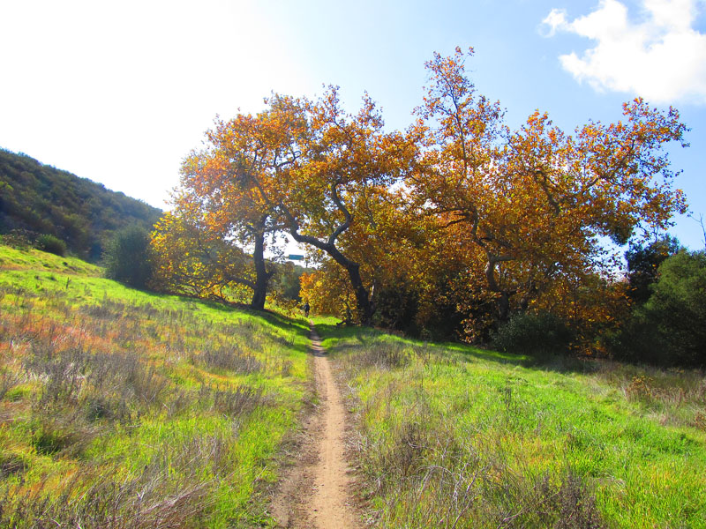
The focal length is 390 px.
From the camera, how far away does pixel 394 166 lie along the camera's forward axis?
2219 centimetres

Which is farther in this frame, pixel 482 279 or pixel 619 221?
pixel 482 279

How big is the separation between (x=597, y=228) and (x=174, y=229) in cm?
2618

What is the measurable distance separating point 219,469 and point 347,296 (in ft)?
90.6

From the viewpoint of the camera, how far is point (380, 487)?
4723mm

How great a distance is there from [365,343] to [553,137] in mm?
14792

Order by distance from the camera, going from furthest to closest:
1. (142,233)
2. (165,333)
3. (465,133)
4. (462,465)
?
(142,233), (465,133), (165,333), (462,465)

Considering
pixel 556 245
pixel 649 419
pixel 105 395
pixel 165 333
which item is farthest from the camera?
pixel 556 245

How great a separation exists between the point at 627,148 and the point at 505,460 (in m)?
20.7

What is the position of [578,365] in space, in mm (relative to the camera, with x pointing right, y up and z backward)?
(8188, -3669, -14141)

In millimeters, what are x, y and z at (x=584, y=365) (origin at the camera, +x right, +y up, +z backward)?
(8282, -3613, -13922)

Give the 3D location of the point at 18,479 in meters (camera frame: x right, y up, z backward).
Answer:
(-2.91, -1.87, -3.39)

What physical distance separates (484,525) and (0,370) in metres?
6.75

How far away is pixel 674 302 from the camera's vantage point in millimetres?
19797

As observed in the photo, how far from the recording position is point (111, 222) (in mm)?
56844

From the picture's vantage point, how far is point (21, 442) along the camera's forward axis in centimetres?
397

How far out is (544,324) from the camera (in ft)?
60.4

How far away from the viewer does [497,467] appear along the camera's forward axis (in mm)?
4301

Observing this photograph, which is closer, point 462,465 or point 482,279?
point 462,465

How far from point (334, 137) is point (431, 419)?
20517 mm

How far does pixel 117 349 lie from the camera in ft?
28.7

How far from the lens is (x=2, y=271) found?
18.6 m
